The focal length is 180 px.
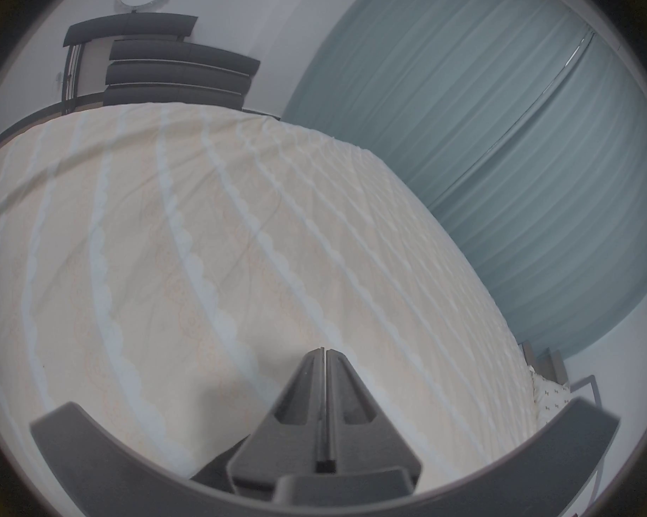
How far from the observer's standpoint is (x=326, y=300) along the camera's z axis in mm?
184

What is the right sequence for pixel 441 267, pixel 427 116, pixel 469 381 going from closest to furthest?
1. pixel 469 381
2. pixel 441 267
3. pixel 427 116

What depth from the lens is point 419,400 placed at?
16.6 centimetres

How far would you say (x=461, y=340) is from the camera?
0.972 feet

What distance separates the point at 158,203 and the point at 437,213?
1316 mm

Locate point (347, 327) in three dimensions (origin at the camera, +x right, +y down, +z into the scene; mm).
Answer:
(24, 69, 178)

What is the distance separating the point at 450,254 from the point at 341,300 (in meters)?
0.611

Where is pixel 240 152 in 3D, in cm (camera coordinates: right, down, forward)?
(-13.4, -17.0, 25.6)

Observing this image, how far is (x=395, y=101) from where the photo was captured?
98.4cm

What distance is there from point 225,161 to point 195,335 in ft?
0.762

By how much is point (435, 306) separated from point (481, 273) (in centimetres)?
104.7

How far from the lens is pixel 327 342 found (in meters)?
0.157

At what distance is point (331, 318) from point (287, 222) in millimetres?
125

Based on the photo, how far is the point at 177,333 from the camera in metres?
0.099

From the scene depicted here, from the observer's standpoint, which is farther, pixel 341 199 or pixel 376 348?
pixel 341 199

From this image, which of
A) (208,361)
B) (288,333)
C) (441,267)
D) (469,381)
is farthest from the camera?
(441,267)

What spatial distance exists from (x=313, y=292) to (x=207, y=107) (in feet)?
1.341

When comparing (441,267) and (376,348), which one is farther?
(441,267)

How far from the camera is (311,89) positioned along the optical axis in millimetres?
1335

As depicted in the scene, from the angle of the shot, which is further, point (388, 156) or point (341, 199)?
point (388, 156)

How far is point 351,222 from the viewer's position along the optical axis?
0.305 meters

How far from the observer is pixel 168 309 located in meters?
0.103

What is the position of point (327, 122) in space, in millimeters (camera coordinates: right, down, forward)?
(32, -1179, 1365)
